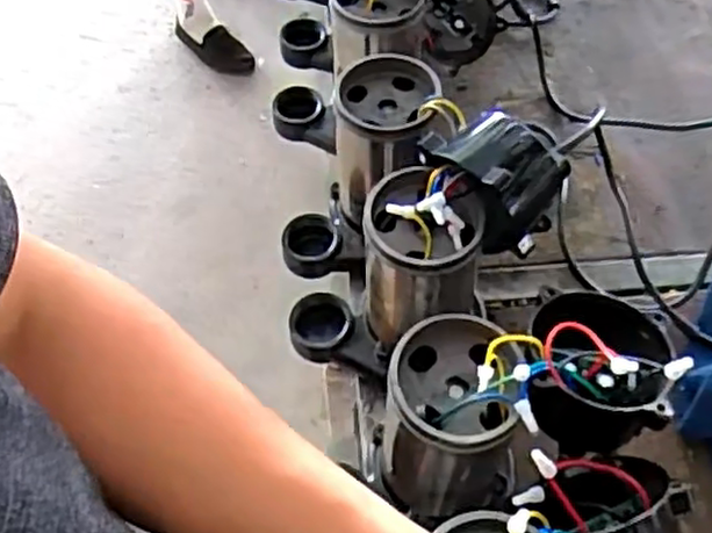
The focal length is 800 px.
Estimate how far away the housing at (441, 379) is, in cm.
56.2
